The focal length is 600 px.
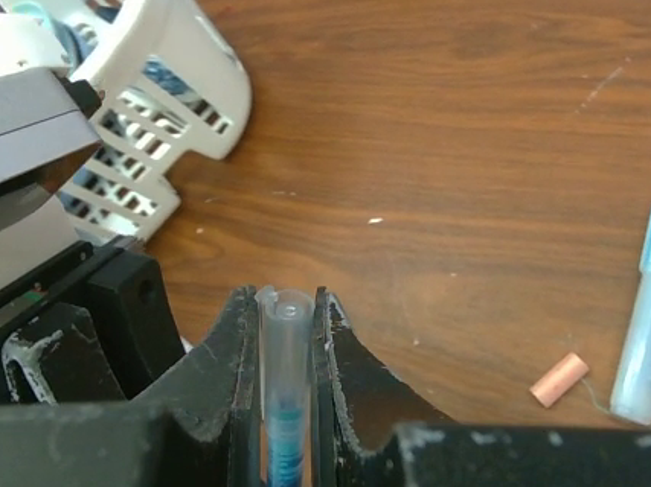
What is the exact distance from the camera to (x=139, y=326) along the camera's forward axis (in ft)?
0.57

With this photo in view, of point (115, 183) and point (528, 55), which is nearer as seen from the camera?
point (528, 55)

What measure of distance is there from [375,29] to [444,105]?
9.8 cm

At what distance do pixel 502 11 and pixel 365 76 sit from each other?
0.346 feet

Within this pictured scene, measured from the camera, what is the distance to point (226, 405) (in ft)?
0.27

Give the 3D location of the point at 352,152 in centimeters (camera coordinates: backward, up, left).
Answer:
(-43.6, 6.6, -1.9)

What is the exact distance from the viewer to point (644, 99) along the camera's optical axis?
1.165 feet

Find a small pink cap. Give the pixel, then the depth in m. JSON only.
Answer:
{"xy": [558, 379], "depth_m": 0.316}

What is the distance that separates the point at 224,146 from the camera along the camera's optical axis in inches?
18.39

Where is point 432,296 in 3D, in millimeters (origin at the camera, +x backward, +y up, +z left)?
(-372, -32, -65)

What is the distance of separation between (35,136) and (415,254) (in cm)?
28.7

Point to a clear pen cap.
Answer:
[284,347]

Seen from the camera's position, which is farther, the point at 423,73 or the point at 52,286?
the point at 423,73

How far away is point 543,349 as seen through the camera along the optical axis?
1.094 ft

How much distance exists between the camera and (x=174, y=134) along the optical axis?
1.412ft

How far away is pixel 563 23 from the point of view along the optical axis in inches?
15.55

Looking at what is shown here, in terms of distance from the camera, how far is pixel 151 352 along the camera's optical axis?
17.9 centimetres

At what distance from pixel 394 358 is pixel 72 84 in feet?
0.89

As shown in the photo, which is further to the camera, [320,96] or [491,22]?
[320,96]
